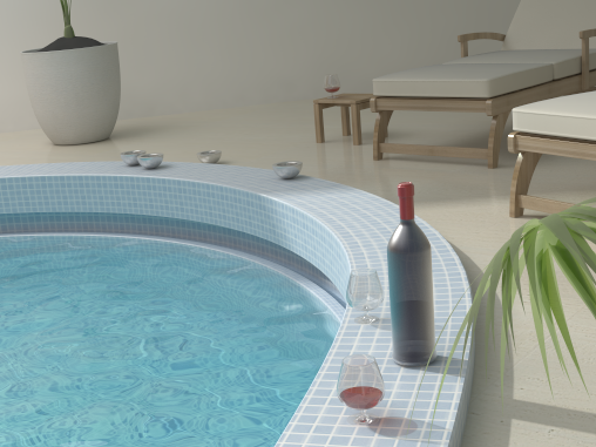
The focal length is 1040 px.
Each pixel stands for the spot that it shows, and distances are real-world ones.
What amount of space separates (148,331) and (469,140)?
104 inches

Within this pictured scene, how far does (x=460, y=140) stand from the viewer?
19.5 ft

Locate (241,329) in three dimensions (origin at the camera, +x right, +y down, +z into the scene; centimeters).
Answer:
(-21, 39, 386)

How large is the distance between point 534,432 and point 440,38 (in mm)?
6477

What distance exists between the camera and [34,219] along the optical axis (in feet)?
18.7

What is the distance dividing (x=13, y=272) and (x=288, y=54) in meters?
3.90

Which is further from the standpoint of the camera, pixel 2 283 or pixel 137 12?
pixel 137 12

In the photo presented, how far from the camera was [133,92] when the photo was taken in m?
8.08

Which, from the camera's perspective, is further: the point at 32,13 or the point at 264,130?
the point at 32,13

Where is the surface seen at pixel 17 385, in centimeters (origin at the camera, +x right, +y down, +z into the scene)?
(-95, 55, 347)

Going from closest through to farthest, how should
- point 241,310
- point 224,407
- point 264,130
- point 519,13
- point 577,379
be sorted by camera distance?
point 577,379
point 224,407
point 241,310
point 519,13
point 264,130

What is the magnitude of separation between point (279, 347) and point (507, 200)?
1333 millimetres

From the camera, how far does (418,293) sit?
7.99 ft

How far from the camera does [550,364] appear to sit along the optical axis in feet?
8.71

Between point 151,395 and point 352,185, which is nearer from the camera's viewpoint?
point 151,395

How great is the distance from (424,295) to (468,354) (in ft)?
0.70

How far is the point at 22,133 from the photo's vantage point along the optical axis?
309 inches

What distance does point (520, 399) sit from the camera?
2.46m

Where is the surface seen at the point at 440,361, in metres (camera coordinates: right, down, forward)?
(0.34, 0.33, 2.51)

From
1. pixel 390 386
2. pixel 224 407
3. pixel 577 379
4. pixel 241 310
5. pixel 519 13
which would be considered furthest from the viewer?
pixel 519 13

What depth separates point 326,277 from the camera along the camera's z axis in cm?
433

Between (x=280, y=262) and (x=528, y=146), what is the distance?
4.17ft

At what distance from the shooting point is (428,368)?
2.47m
